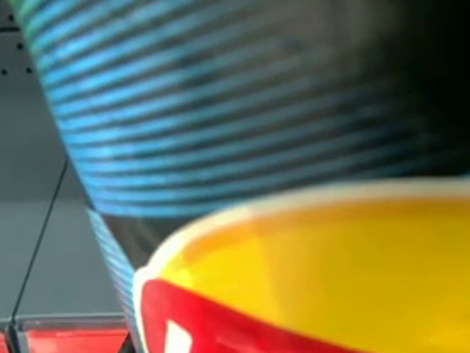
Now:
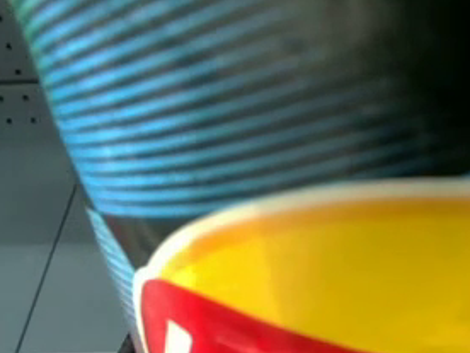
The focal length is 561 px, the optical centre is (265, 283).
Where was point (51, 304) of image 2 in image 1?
[50, 263]
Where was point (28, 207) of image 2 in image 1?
[24, 162]
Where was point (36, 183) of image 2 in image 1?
[33, 137]
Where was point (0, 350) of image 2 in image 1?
out of view
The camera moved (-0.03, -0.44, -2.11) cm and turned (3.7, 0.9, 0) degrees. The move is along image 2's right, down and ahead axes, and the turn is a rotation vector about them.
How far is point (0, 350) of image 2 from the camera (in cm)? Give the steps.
Same point in image 1: out of view, so can't triangulate
Depth: about 40.3 cm
